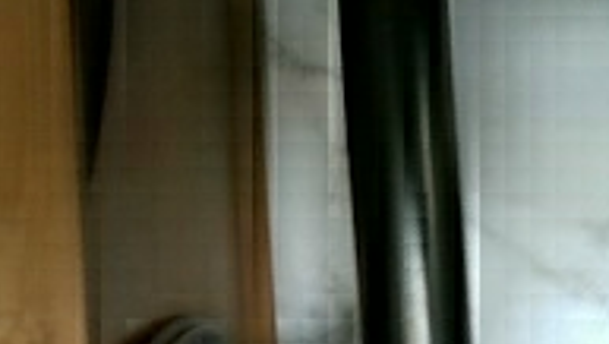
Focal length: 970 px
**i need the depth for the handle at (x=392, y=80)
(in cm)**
Roughly 18.7 centimetres.

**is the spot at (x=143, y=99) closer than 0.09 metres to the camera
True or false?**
False.

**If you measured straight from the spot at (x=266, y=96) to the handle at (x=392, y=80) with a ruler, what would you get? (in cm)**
8.9 centimetres

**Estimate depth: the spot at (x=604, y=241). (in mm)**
I'd estimate 257 millimetres.

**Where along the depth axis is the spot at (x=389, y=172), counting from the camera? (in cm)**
Around 18.7 centimetres.

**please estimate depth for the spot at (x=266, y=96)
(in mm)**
272 millimetres.

